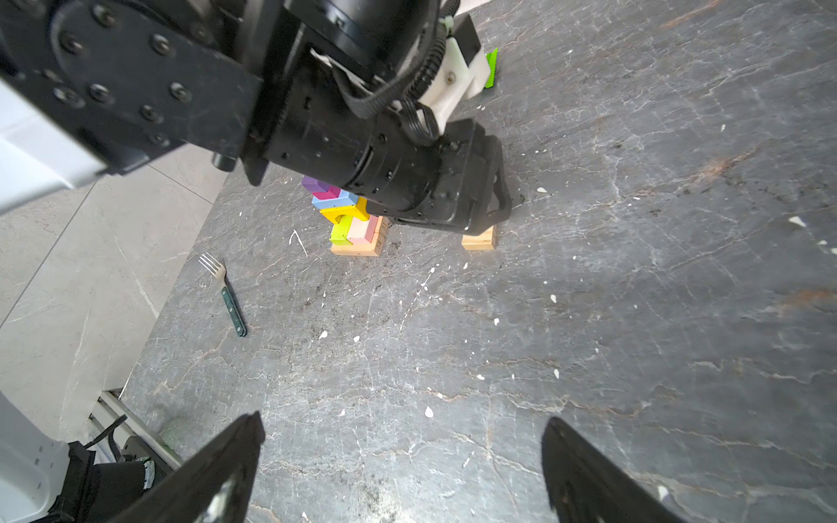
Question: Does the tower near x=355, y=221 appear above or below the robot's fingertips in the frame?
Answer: above

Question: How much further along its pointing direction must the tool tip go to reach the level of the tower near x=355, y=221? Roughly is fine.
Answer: 11 in

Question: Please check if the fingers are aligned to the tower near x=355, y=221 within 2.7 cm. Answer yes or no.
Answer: no

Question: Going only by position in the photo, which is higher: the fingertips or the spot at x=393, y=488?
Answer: the fingertips

